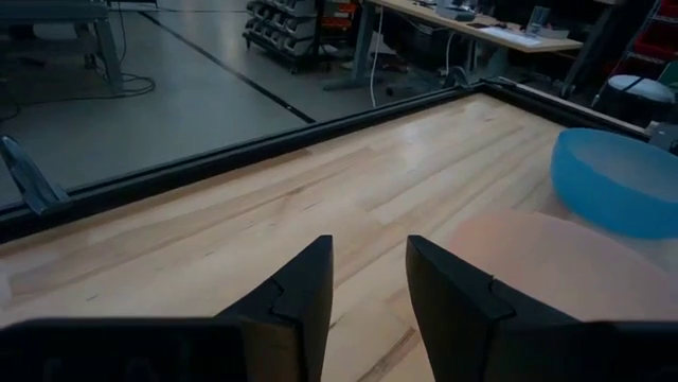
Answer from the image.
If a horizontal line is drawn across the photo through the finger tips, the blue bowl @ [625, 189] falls above it.
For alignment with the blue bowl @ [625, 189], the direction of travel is right.
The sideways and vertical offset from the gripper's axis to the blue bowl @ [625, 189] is 252 mm to the right and 47 mm down.
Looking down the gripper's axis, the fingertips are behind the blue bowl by 201 mm.
